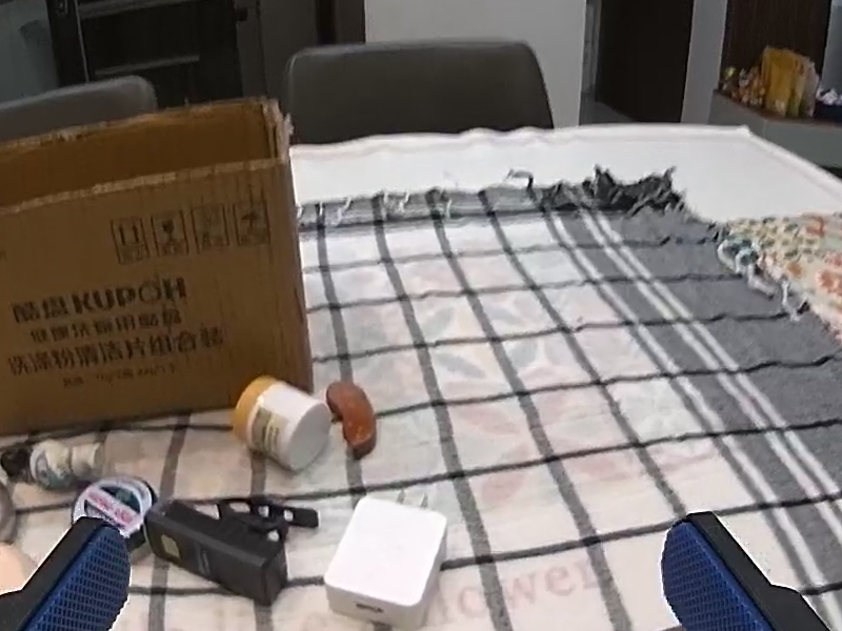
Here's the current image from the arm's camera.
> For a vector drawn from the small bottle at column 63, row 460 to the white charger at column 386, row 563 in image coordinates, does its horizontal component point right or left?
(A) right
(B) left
A
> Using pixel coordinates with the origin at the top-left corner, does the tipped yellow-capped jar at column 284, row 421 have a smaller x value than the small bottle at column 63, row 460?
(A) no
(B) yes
A
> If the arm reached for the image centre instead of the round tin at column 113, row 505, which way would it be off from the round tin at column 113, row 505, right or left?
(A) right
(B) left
A
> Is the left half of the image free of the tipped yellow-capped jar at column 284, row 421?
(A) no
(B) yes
A
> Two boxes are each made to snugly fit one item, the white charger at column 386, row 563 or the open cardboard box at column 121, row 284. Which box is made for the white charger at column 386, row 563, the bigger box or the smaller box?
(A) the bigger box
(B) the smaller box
B
